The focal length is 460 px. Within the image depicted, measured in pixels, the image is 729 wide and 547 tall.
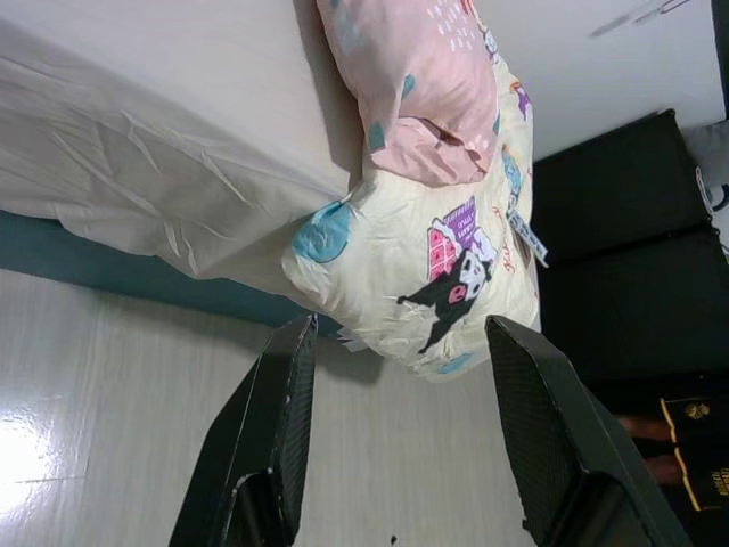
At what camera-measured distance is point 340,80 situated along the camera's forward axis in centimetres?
60.3

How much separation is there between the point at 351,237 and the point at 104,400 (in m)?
0.501

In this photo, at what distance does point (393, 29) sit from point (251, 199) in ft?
0.863

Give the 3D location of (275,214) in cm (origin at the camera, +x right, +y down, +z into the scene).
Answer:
(-11.3, -6.3, 54.4)

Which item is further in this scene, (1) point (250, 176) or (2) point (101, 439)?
(2) point (101, 439)

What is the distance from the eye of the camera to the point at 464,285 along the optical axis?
77.8cm

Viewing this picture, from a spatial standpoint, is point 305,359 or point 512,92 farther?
point 512,92

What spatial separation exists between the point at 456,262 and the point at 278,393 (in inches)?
26.65

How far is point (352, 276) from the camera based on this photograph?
58.8 centimetres

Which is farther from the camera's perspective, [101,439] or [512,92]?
[512,92]

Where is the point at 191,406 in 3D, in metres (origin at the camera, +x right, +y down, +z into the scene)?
(-0.327, 0.254, 0.830)

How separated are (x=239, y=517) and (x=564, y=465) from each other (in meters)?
0.051

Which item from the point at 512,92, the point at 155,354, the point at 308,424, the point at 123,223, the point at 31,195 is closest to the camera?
the point at 308,424

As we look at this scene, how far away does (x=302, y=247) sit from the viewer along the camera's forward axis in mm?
551

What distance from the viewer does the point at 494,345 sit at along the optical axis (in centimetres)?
11.6

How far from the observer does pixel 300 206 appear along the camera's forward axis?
54.6cm

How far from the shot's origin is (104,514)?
697mm

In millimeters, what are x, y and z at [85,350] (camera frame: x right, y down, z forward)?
(-450, 131, 713)

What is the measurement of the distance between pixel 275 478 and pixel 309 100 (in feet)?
1.772

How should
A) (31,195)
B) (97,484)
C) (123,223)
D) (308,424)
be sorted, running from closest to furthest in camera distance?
1. (308,424)
2. (31,195)
3. (123,223)
4. (97,484)

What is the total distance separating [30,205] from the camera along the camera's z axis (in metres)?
0.493

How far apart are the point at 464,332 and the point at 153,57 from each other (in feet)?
2.281

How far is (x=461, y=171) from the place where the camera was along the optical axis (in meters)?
0.707
